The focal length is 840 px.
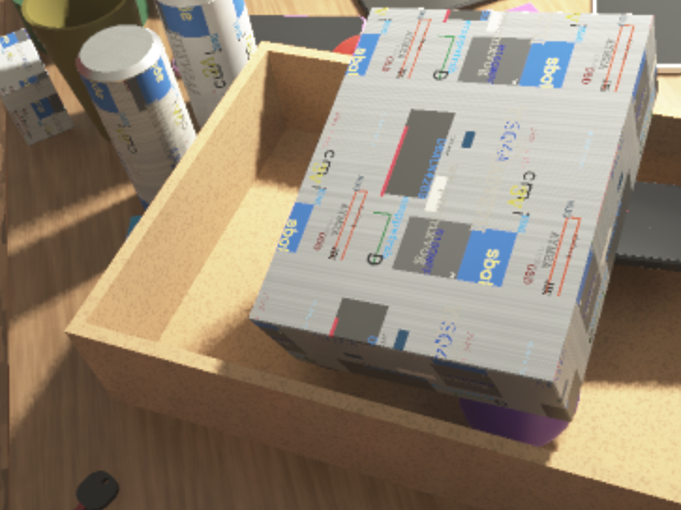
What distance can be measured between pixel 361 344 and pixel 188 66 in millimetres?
311

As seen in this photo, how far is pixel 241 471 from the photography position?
48.6cm

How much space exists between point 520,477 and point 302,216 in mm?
173

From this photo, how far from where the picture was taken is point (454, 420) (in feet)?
1.587

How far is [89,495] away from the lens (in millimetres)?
485

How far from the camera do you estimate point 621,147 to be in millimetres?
403

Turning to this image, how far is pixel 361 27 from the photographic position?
0.725 metres

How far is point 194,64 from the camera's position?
2.040 feet

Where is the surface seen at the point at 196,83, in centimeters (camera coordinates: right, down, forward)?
(-10.5, -12.5, 63.6)

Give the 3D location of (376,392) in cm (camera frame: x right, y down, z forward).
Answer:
(2.1, 8.3, 50.3)

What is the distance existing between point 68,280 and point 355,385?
0.225m

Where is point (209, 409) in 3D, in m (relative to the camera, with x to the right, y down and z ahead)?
(-0.075, 0.089, 0.484)

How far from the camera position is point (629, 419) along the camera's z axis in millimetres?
469

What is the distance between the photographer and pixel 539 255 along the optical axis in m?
0.383

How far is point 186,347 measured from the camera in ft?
1.784
